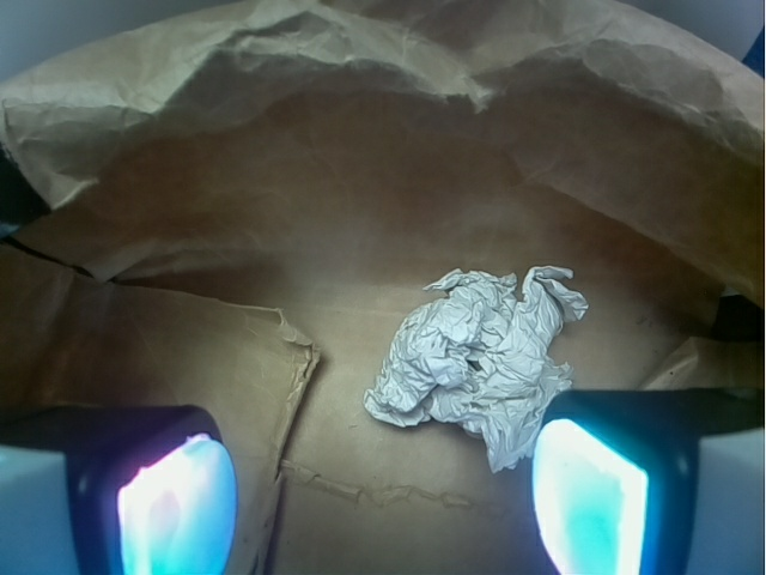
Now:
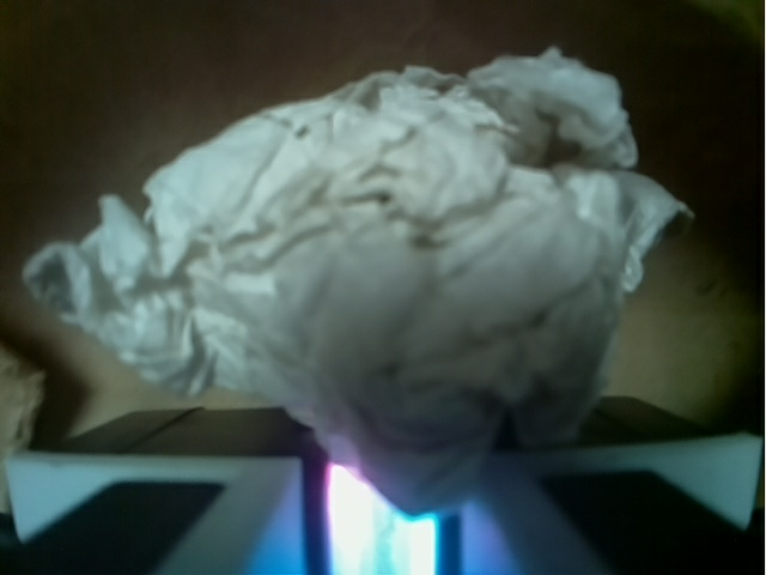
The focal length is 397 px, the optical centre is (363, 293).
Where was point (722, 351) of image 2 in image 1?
[648, 354]
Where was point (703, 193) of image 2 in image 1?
[637, 273]
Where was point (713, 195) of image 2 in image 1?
[644, 274]
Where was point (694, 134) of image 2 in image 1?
[630, 246]
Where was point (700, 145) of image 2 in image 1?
[634, 251]
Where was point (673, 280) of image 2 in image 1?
[622, 317]
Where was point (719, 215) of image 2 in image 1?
[648, 284]
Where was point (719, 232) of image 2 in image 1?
[648, 293]
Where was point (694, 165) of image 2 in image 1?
[632, 260]
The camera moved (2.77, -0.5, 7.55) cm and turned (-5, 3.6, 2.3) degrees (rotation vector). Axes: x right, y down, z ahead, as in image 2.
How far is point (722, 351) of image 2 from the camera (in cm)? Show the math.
Match in image 1: (648, 354)
Lens distortion: too large to triangulate
Depth by eye ≈ 6.6 cm
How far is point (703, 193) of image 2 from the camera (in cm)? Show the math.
Match in image 1: (637, 273)
Lens distortion: too large to triangulate
Depth by eye ≈ 6.6 cm
